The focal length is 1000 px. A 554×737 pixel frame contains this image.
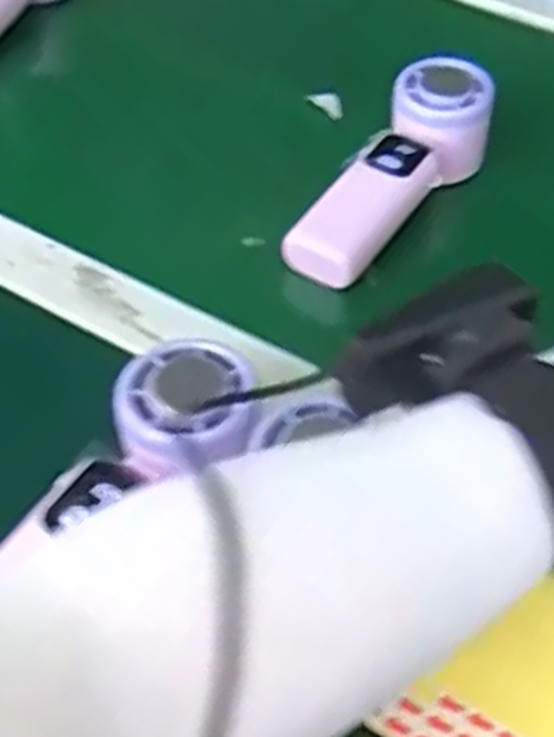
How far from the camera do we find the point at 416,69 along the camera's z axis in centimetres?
57.8

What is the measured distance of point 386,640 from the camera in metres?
0.282

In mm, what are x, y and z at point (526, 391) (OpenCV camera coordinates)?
(75, 7, 299)

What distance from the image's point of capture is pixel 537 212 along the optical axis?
626mm

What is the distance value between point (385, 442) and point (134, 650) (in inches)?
3.63

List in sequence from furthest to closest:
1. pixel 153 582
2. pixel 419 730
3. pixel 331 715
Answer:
pixel 419 730
pixel 331 715
pixel 153 582

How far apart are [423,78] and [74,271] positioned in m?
0.228

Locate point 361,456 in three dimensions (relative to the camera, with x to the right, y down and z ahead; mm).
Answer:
(24, 25, 288)

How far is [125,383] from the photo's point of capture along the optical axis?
0.406m

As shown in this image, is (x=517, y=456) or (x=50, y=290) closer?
(x=517, y=456)

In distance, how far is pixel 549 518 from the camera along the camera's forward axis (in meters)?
0.292

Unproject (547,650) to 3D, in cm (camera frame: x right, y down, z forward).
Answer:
(10.5, 10.9, 38.9)

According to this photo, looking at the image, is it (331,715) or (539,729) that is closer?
(331,715)

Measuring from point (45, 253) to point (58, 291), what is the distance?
0.022 meters

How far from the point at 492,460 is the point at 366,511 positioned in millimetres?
40

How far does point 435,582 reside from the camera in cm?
28.5

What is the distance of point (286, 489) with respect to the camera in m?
0.281

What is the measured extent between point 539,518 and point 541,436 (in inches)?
0.94

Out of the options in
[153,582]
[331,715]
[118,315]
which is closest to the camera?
[153,582]

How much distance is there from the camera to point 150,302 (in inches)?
20.34

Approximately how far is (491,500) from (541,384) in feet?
0.127

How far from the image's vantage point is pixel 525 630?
392 mm
